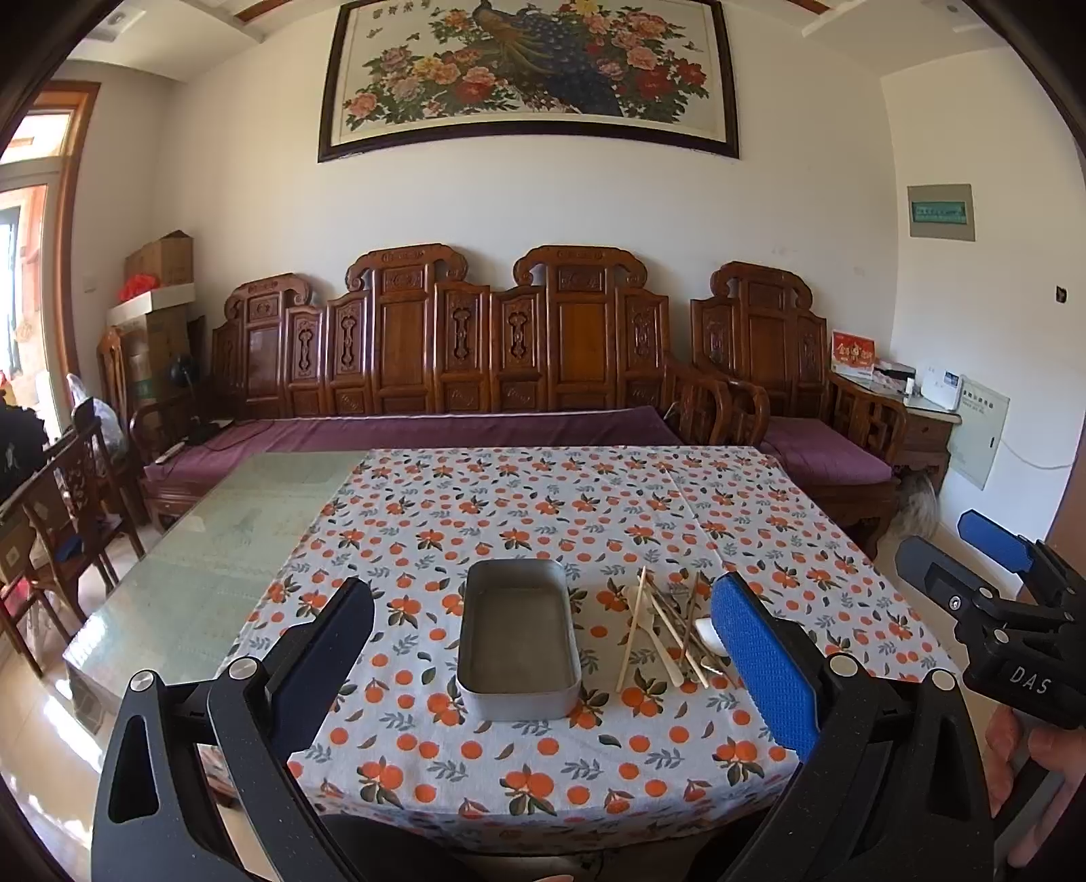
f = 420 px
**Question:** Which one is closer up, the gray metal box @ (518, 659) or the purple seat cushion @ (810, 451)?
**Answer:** The gray metal box.

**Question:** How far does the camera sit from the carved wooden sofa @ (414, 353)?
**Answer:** ~156.7 centimeters.

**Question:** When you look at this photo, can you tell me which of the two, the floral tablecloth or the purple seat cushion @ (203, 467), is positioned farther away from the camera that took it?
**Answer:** The purple seat cushion.

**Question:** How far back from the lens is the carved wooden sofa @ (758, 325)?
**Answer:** ~154.3 centimeters.

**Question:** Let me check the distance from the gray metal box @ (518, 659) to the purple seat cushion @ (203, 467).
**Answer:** ~136.4 centimeters.

